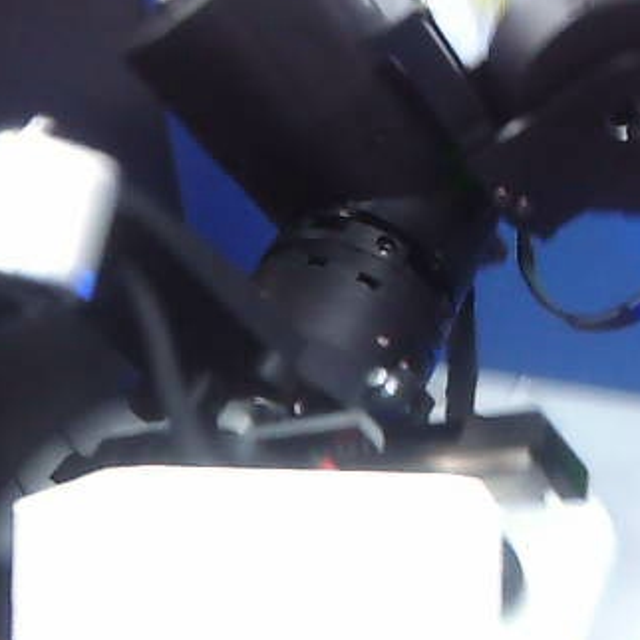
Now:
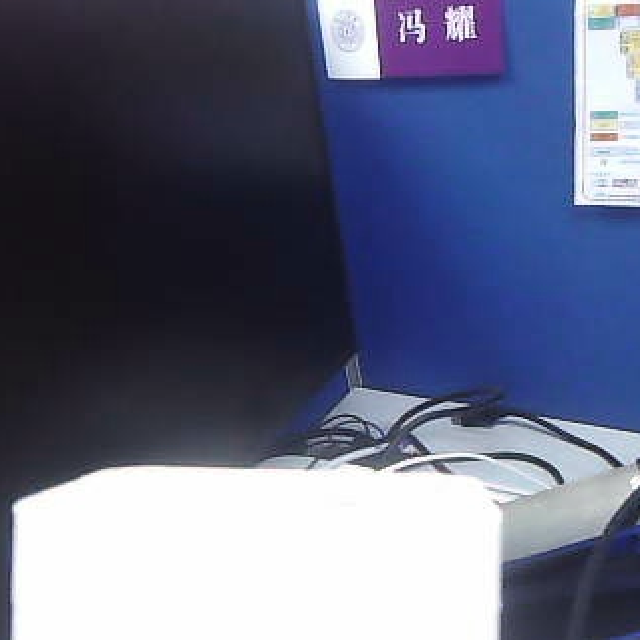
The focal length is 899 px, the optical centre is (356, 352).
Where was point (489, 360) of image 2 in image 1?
hidden
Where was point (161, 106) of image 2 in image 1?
out of view
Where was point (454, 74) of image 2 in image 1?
out of view
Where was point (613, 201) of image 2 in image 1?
hidden
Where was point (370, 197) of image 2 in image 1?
hidden
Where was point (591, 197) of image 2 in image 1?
hidden
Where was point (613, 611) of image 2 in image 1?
moved
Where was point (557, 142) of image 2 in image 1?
hidden
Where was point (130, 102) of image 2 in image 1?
out of view
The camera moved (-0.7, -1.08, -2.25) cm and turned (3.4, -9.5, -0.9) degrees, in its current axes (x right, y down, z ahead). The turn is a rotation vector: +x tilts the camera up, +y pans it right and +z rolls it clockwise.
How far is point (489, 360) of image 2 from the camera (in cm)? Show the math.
In image 1: hidden, so can't triangulate
Estimated depth ≈ 93.1 cm
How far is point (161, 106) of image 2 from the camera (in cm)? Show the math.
In image 1: out of view, so can't triangulate
Estimated depth ≈ 50.0 cm
